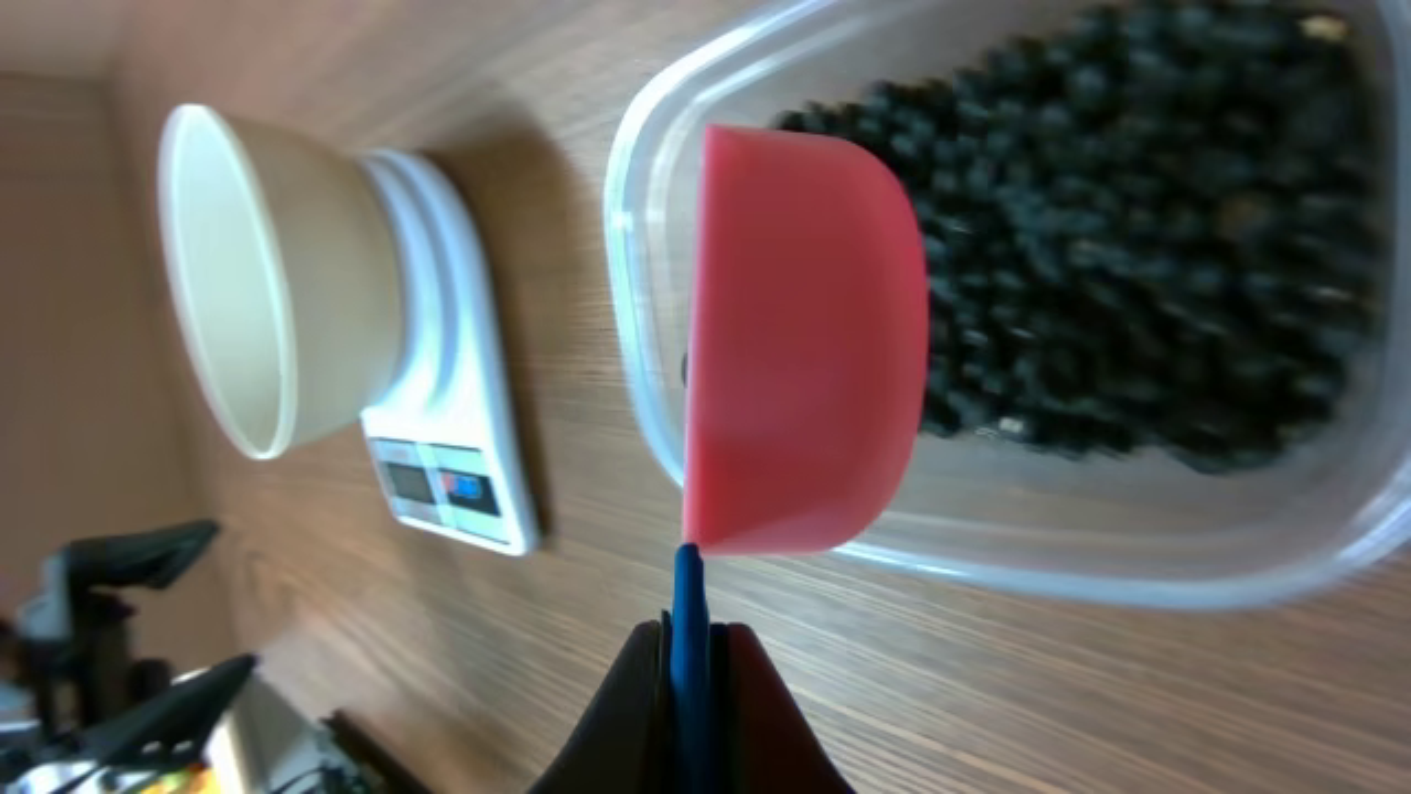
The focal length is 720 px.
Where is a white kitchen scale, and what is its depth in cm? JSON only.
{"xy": [437, 428], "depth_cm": 39.0}
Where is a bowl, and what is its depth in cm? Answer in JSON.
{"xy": [276, 234], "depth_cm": 28.4}
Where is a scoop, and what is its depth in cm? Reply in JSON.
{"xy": [810, 320], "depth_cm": 10.5}
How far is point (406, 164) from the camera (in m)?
0.356
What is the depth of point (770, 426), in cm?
10.5
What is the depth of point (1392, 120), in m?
0.110
